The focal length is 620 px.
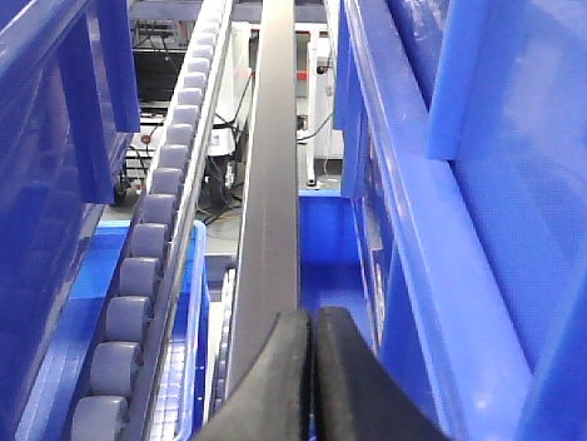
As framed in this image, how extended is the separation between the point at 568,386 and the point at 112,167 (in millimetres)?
407

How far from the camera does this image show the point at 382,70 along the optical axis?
0.879ft

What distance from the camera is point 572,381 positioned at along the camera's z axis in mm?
118

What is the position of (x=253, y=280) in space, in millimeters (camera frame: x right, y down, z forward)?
(-24, 36, 373)

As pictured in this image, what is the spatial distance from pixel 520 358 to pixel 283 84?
49.5cm

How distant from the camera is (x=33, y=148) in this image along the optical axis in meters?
0.313

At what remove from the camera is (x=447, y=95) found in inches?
7.64

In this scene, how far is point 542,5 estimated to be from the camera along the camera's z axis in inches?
5.52

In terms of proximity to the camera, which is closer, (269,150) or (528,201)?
(528,201)

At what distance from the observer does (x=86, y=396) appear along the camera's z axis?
0.345 metres

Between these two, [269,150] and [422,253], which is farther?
[269,150]

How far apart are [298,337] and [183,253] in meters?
0.352

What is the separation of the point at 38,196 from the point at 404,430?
29.3cm

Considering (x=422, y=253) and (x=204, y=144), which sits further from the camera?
(x=204, y=144)

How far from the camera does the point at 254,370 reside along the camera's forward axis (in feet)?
0.303

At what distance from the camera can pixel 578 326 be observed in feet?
0.370

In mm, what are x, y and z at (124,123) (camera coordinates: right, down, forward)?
(-142, -82, 523)
